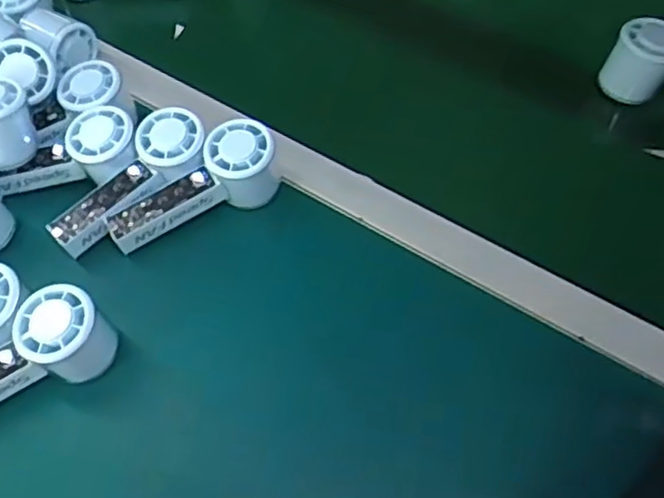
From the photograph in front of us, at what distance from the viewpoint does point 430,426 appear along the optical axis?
1.913ft

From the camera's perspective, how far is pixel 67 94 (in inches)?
22.01

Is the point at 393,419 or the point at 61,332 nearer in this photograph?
the point at 61,332

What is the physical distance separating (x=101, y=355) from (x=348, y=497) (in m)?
0.251

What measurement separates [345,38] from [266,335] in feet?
2.017

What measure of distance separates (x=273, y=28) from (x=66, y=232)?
0.687m

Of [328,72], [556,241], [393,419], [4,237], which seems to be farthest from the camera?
[328,72]

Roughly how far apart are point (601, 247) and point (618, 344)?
1.100ft

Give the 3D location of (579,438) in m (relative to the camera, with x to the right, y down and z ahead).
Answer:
(0.182, 0.140, 0.507)

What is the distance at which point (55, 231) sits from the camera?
514 mm

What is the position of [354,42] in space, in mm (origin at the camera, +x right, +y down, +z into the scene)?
(34, -331, 1052)

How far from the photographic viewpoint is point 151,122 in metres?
0.537

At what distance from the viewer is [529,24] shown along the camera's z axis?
887mm

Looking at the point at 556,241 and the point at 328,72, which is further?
the point at 328,72

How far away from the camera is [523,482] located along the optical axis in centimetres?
52.5

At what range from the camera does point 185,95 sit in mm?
644

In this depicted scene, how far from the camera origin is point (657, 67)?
1.970ft

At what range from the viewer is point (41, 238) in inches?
21.31

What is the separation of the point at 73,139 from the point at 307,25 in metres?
0.634

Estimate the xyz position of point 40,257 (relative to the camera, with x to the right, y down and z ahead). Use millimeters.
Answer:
(-247, 7, 540)

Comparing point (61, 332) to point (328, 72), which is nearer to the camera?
point (61, 332)

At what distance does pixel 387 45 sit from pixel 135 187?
2.013 ft

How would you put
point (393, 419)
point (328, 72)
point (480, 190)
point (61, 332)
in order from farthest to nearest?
point (328, 72) > point (480, 190) > point (393, 419) > point (61, 332)
